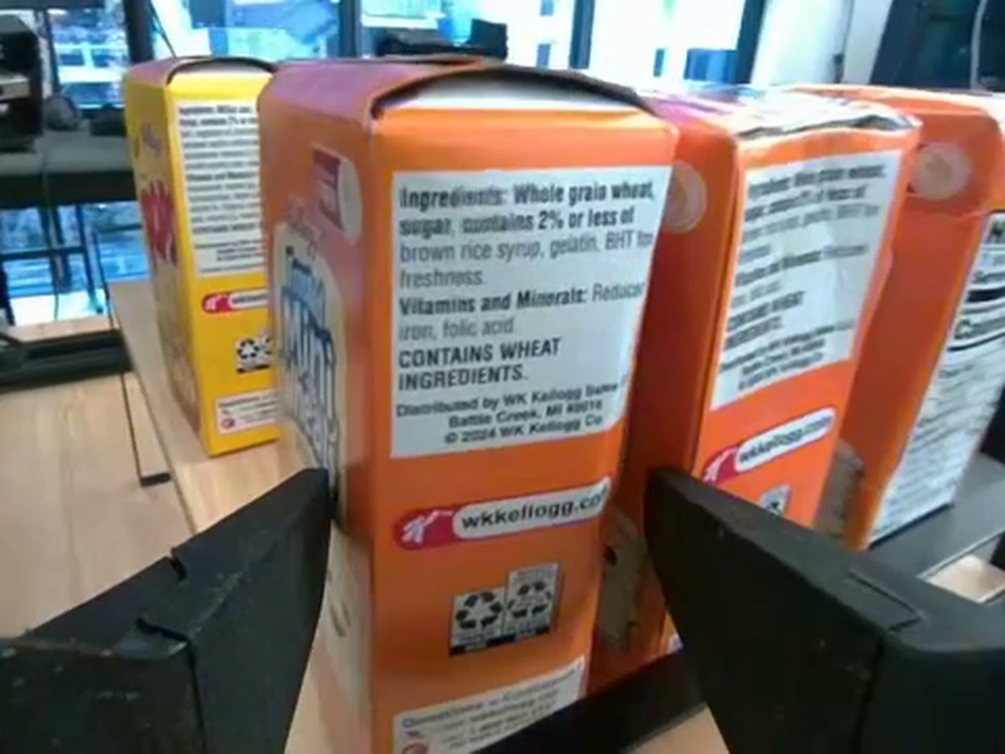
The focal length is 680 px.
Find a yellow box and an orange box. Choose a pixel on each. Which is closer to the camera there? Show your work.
Yellow box: pixel (193, 137), depth ≈ 19.0 cm
Orange box: pixel (463, 179), depth ≈ 7.5 cm
Compare the depths: 7.5 < 19.0
Closer: orange box
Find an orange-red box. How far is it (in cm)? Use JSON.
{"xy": [997, 191], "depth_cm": 11.9}
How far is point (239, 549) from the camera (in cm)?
7.6
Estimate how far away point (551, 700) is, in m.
0.116
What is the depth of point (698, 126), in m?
0.089
